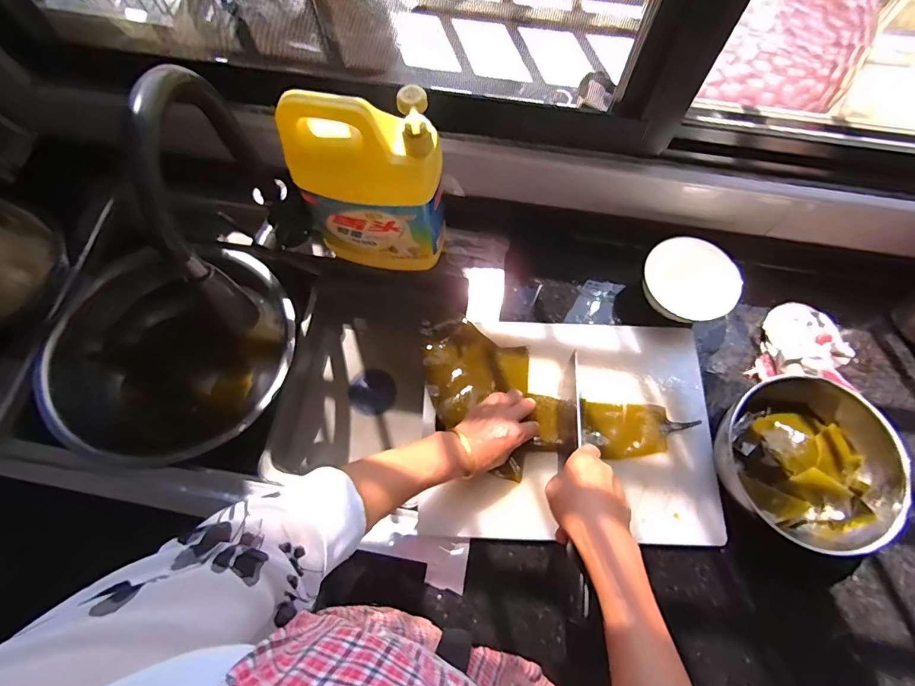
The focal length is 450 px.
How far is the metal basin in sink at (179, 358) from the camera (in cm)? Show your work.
Edges: (38, 357), (293, 357)
Real size ≈ 40.6 cm
Size in pixels = 293 - 38 = 255 px
Distance = focal length × real size / size in pixels = 450 × 40.6 / 255 = 71.6 cm
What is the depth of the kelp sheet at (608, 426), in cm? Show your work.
Edges: (424, 349), (665, 451)
Real size ≈ 35.5 cm
Size in pixels = √((665 - 424)² + (451 - 349)²) = 262 px
Distance = focal length × real size / size in pixels = 450 × 35.5 / 262 = 61.0 cm
